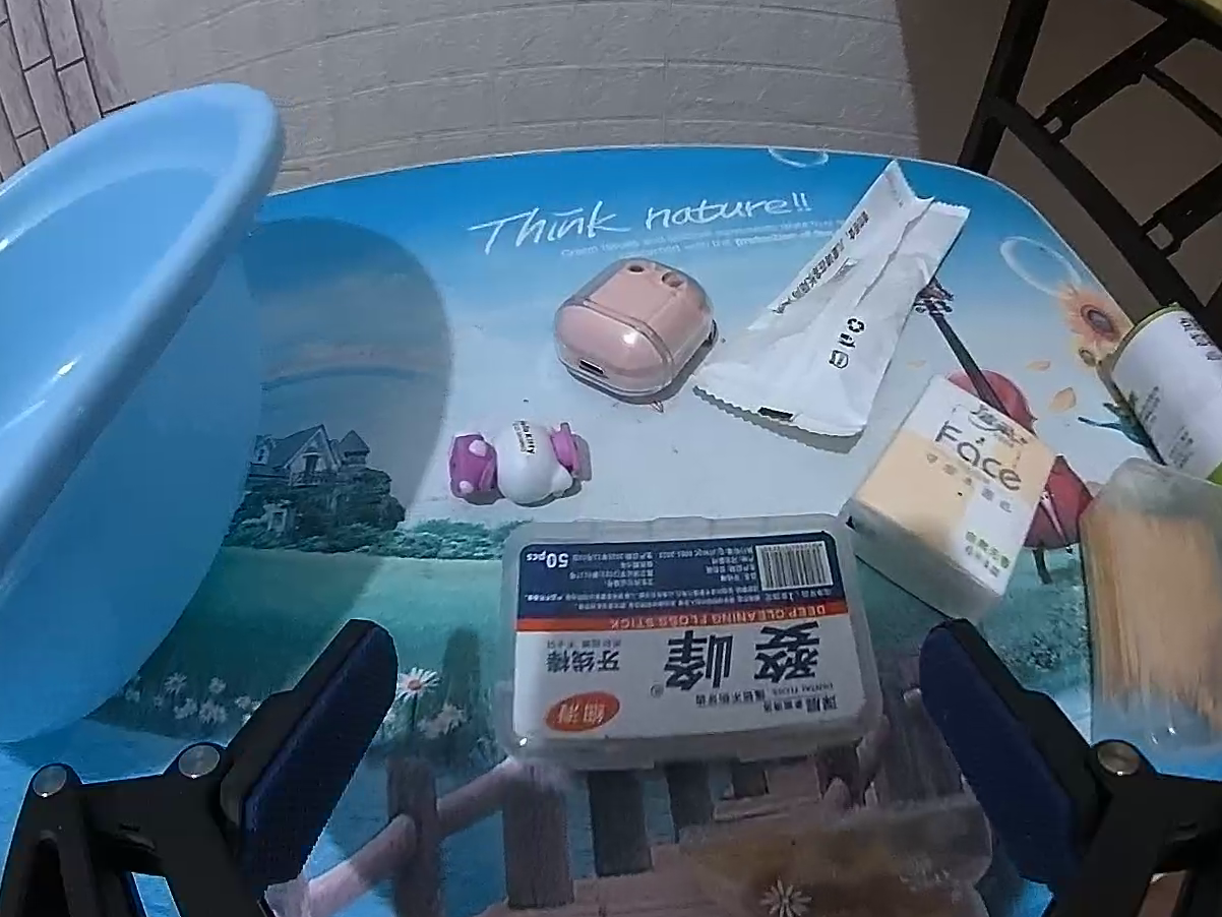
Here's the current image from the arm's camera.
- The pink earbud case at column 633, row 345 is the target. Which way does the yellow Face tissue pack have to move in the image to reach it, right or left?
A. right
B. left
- B.
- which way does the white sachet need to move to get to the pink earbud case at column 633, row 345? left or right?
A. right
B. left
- B.
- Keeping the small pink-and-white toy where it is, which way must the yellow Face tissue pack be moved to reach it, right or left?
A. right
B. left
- B.
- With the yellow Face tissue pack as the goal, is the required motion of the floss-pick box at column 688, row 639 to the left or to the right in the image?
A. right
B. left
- A.
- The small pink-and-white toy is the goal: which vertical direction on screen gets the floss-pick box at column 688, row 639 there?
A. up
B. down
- A.
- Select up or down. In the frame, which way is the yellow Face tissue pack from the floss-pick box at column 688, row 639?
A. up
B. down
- A.
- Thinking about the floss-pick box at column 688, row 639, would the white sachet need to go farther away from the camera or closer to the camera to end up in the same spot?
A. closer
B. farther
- A.
